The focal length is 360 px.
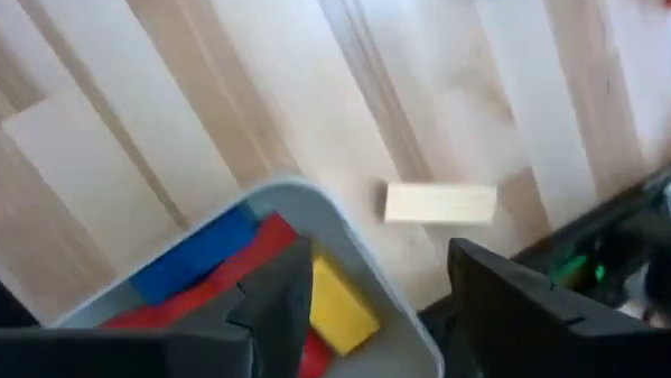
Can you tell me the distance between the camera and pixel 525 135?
24.4cm

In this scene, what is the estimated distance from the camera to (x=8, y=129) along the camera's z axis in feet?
0.648

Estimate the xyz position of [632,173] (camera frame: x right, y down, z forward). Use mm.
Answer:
(228, -12, 266)

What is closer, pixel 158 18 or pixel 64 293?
pixel 158 18

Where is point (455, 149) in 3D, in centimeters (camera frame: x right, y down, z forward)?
(8.0, -2.6, 23.9)

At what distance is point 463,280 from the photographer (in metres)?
0.094

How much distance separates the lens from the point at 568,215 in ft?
0.875

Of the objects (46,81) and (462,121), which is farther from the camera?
(462,121)

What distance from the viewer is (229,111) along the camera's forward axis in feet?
0.694

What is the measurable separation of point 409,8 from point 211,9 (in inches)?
4.40

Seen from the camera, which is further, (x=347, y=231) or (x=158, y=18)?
(x=347, y=231)

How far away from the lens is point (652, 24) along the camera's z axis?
23.7 cm

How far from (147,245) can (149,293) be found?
0.106 feet

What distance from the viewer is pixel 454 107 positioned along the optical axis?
231 mm

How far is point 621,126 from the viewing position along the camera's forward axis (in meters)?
0.254

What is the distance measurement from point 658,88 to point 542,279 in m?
0.276

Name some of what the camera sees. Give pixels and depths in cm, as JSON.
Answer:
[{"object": "tan block", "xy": [440, 202], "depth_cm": 23.3}, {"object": "white tray", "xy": [355, 245], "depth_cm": 24.1}]

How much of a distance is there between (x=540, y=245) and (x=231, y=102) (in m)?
0.237
